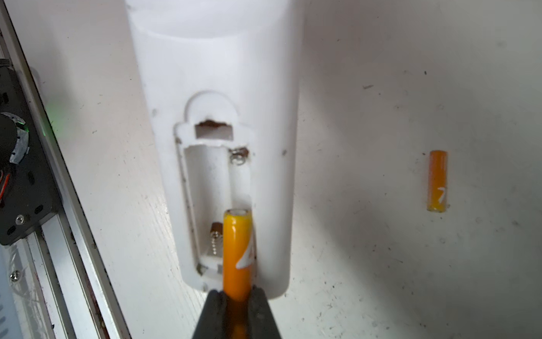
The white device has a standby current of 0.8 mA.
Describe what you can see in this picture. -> A white handheld device, which looks like a remote control, is in view with its battery compartment open. A dark gripper holds an orange battery at the compartment, and another orange battery lies on the pale surface to the right. Metal rails and some dark equipment run along the left edge.
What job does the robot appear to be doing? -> Inserting or removing a battery
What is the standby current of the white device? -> 0.8 mA
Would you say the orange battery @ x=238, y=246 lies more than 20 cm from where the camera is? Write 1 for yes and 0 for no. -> 0
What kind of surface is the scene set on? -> A plain white or pale grey surface
